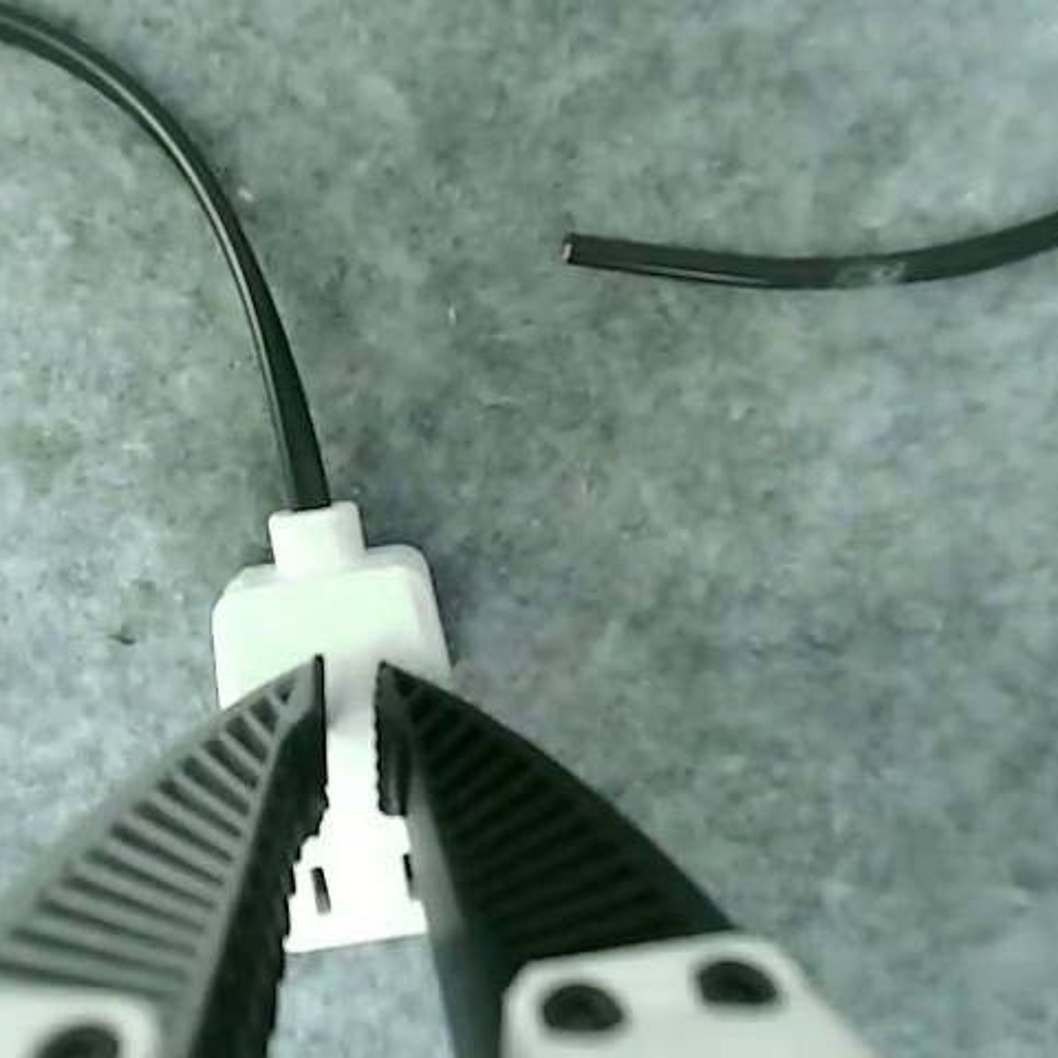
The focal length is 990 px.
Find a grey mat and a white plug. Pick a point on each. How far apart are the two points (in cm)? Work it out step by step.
Grey mat: pixel (792, 664), depth ≈ 12.7 cm
White plug: pixel (336, 607), depth ≈ 12.2 cm
Offset in the image plane ≈ 5.8 cm
Depth offset = 12.7 - 12.2 = 0.5 cm
Straight-line distance = sqrt(offset in the image plane^2 + depth offset^2) = sqrt(5.8^2 + 0.5^2) = 5.8 cm
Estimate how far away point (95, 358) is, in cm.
12.0
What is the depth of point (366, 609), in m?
0.122
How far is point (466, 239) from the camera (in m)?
0.117
